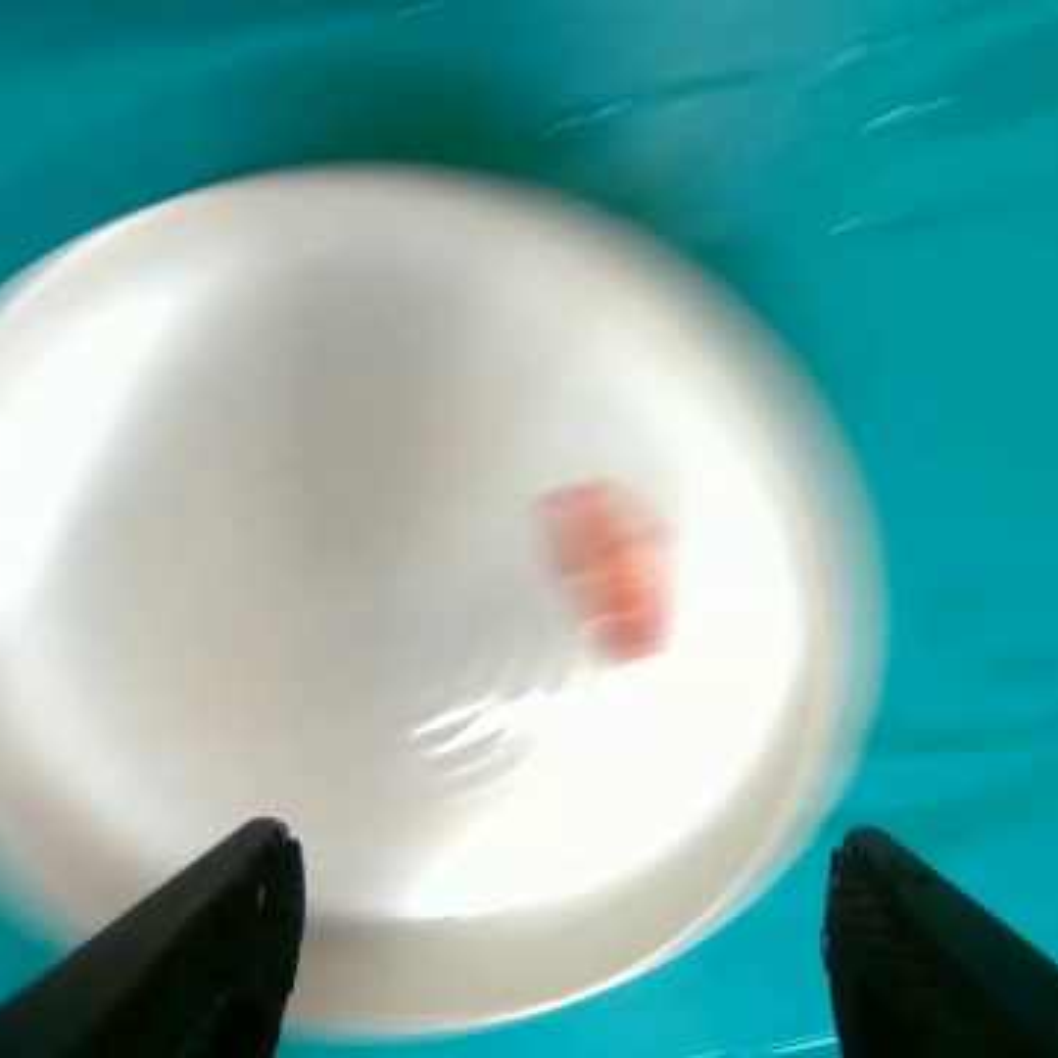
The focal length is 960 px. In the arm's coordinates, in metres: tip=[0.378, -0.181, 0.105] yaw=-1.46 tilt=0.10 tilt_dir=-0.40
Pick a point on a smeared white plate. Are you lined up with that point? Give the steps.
Smeared white plate: at (218, 612)
Going straight down, the gripper lands at: (537, 504)
Error right in the image ~ -0.067 m
Error up in the image ~ -0.023 m
Image right, in the arm's axes = (cos(yaw), sin(yaw)) = (cos(-1.46), sin(-1.46)) = (0.111, -0.994)
Image up, in the arm's axes = (-sin(yaw), cos(yaw)) = (0.994, 0.111)
Move = error right * image right + error up * image up = -0.067 * (0.111, -0.994) + (-0.023) * (0.994, 0.111) = (-0.030, 0.064) m
Goal = tip + move = (0.378, -0.181) + (-0.030, 0.064) = (0.348, -0.117) m
Length of the move = sqrt((-0.030)**2 + 0.064**2) = 0.071 m
Lined up (within 0.02 m)? 0.071 >= 0.02, so no
